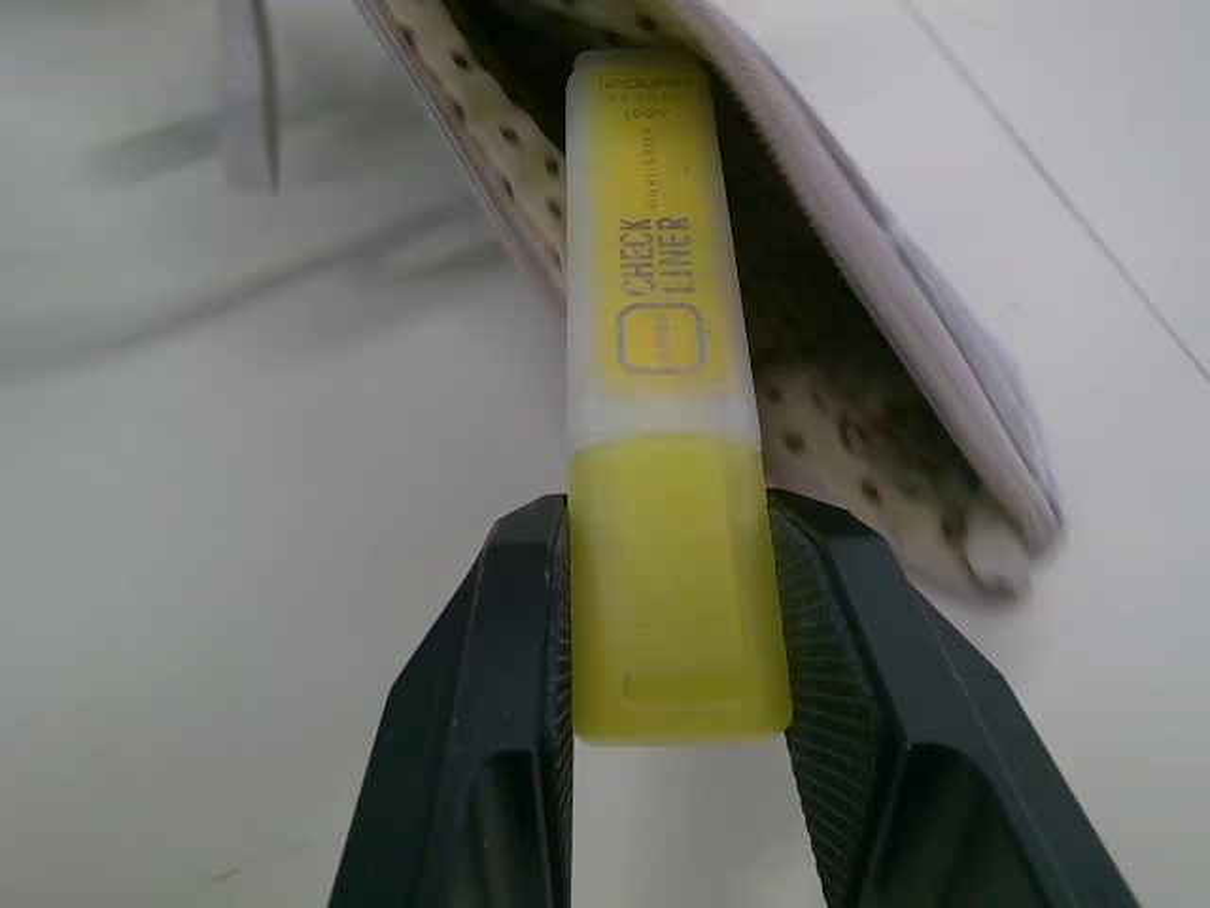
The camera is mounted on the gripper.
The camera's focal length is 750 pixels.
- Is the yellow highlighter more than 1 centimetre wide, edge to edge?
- Yes.
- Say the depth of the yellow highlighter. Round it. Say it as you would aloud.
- Eight centimetres.
